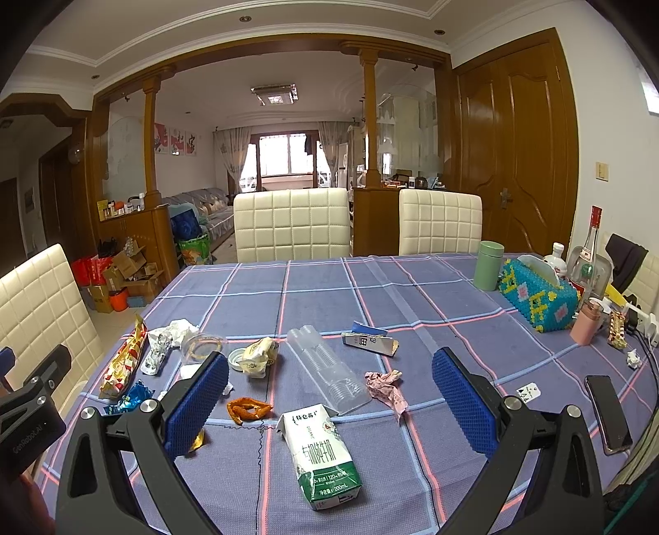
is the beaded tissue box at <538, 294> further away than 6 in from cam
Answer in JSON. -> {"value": true}
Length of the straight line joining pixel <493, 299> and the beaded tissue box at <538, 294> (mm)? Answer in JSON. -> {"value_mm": 126}
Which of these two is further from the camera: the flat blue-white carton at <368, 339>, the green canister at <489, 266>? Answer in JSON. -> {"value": "green canister"}
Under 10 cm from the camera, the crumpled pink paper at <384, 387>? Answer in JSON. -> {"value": false}
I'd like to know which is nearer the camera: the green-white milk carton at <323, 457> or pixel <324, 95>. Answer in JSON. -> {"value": "green-white milk carton at <323, 457>"}
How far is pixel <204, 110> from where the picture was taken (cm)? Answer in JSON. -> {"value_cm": 346.8}
